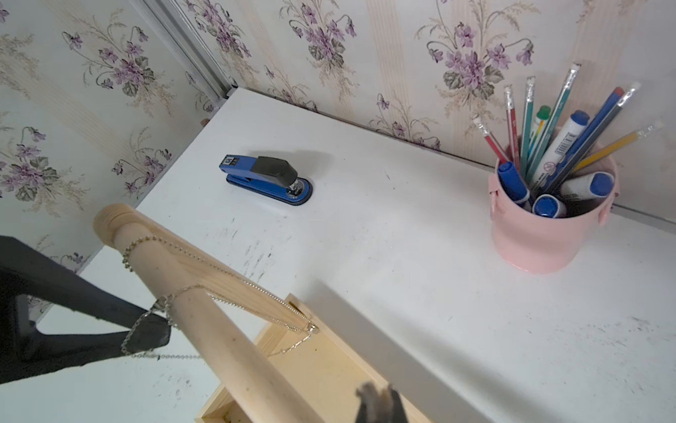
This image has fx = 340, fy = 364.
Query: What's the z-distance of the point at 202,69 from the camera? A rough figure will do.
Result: Looks like 68 centimetres.
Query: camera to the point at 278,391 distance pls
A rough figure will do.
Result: The camera is 13 centimetres from the point at 278,391.
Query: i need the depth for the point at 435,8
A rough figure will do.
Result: 33 centimetres.
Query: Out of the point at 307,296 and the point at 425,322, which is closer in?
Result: The nearer one is the point at 425,322.
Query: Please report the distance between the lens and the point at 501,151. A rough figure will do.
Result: Depth: 28 centimetres.
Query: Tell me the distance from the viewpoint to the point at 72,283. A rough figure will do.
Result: The depth is 17 centimetres.
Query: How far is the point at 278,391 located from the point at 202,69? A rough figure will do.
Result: I get 68 centimetres.
